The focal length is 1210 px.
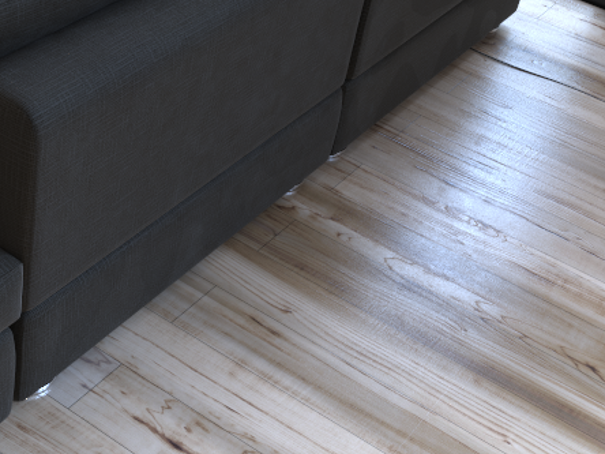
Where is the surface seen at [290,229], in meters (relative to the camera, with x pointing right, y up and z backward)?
(-0.02, -0.01, -2.43)

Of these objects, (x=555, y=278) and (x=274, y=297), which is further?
(x=555, y=278)

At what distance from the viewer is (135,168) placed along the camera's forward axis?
6.08 feet

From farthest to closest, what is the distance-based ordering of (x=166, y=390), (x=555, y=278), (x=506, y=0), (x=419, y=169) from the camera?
(x=506, y=0)
(x=419, y=169)
(x=555, y=278)
(x=166, y=390)

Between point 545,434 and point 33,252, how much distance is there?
942 millimetres

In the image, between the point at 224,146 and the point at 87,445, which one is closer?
the point at 87,445

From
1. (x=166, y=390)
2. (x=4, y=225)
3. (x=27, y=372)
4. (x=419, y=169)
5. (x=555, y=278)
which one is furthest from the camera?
(x=419, y=169)

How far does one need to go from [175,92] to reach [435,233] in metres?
0.83

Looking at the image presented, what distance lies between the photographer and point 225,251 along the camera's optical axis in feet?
7.67

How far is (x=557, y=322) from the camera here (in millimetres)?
2358

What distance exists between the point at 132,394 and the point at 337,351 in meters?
0.39

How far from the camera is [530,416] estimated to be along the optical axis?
214cm

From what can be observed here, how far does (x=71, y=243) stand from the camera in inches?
70.4

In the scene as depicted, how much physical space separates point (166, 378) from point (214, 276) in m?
0.29

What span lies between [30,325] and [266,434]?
0.44 metres

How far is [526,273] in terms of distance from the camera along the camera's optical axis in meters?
2.46

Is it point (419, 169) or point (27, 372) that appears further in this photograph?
point (419, 169)

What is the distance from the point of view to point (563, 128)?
2932 mm

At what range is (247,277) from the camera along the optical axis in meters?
2.29

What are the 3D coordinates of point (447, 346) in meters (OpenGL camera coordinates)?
(0.26, -0.21, -2.24)

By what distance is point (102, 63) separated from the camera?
1.69m

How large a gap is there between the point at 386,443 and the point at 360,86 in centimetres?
82

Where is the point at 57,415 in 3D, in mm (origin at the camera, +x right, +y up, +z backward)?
(-393, -303, -1930)
